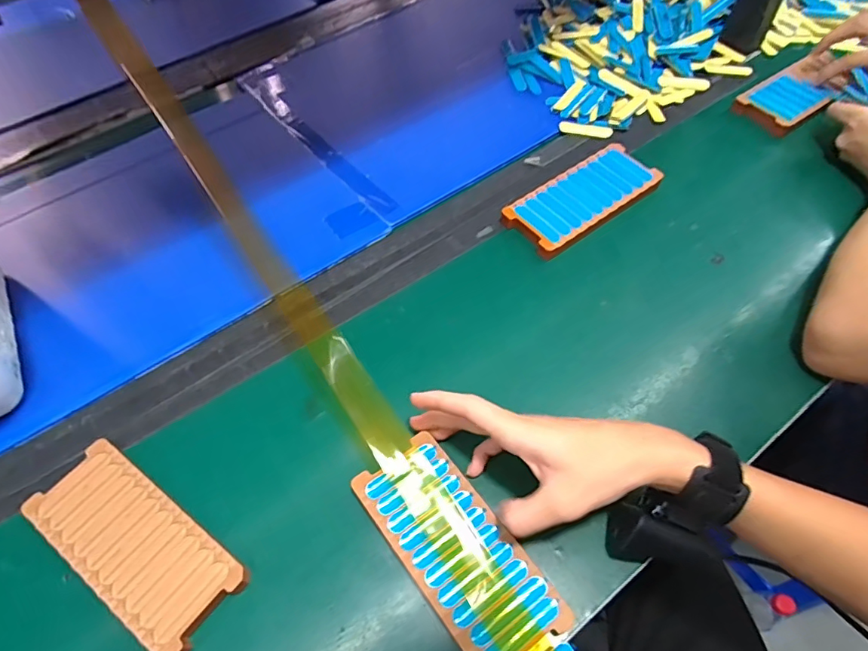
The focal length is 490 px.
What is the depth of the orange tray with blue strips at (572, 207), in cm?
53.8
